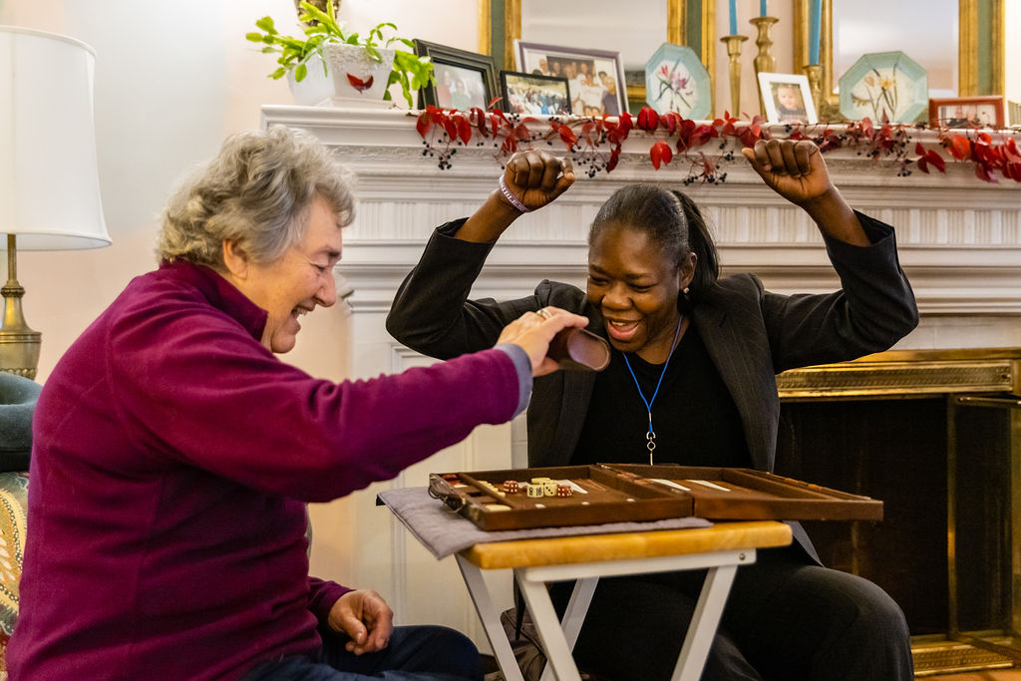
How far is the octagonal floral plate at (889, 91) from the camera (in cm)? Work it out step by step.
Opposite edges: (839, 87), (928, 87)
Physical span ≈ 23.9 cm
Span in pixels = 928 - 839 = 89 px
Focal length ≈ 930 px
Distance from the camera = focal length × physical span / span in pixels = 930 × 23.9 / 89 = 249.7 cm
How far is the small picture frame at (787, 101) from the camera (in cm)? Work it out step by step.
Opposite edges: (760, 98), (813, 98)
Physical span ≈ 13.7 cm
Span in pixels = 813 - 760 = 53 px
Distance from the camera = focal length × physical span / span in pixels = 930 × 13.7 / 53 = 240.4 cm
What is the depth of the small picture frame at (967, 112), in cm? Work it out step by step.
Opposite edges: (928, 112), (1005, 112)
Physical span ≈ 20.1 cm
Span in pixels = 1005 - 928 = 77 px
Distance from the camera = focal length × physical span / span in pixels = 930 × 20.1 / 77 = 242.8 cm
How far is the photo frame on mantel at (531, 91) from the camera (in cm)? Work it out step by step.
Opposite edges: (502, 93), (570, 97)
Physical span ≈ 16.9 cm
Span in pixels = √((570 - 502)² + (97 - 93)²) = 68 px
Distance from the camera = focal length × physical span / span in pixels = 930 × 16.9 / 68 = 231.1 cm
